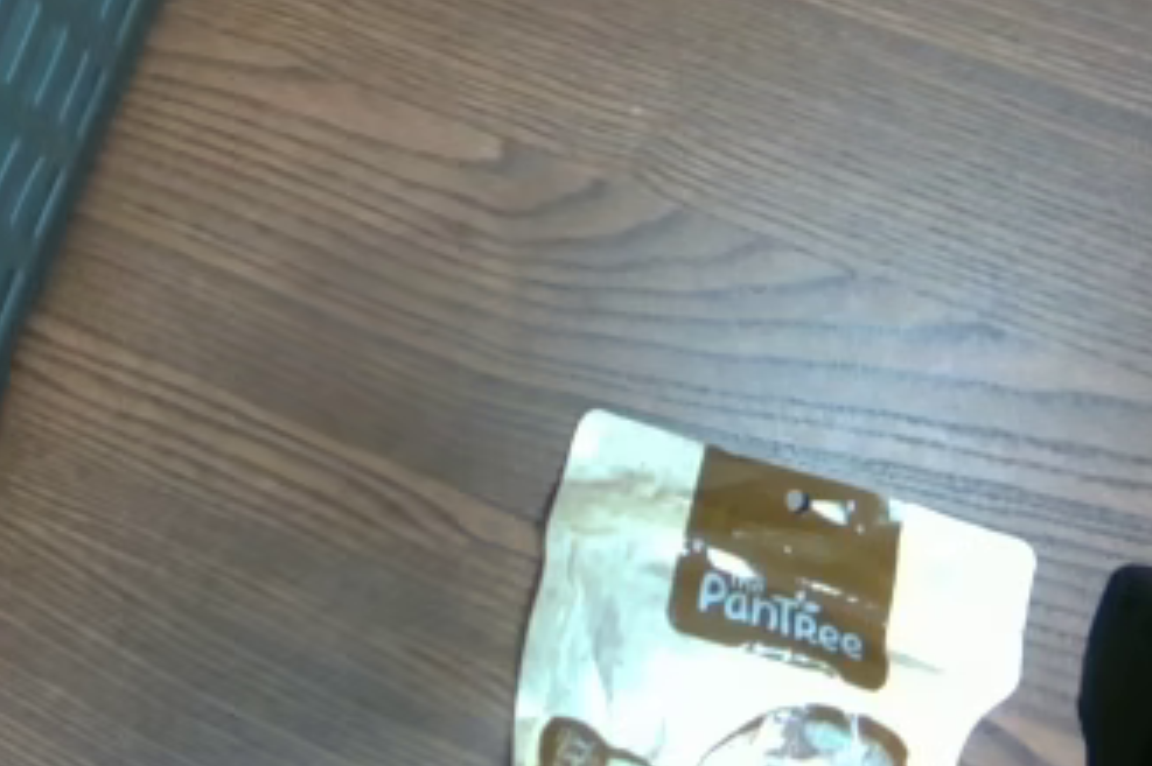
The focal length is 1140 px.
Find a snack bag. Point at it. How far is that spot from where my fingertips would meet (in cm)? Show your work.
Where the fingertips would meet: at (452, 633), depth: about 9.5 cm
Snack bag: at (782, 617), depth: about 36.1 cm
Ahead = object depth - fingertip depth = 36.1 - 9.5 = 26.6 cm
Right of the fingertips: about 10.2 cm
Down from the fingertips: about 9.0 cm
Distance = sqrt(ahead^2 + right^2 + down^2) = sqrt(26.6^2 + 10.2^2 + 9.0^2) = 29.9 cm
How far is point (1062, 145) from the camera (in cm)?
40.5
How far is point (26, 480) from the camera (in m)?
0.410
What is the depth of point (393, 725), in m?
0.385
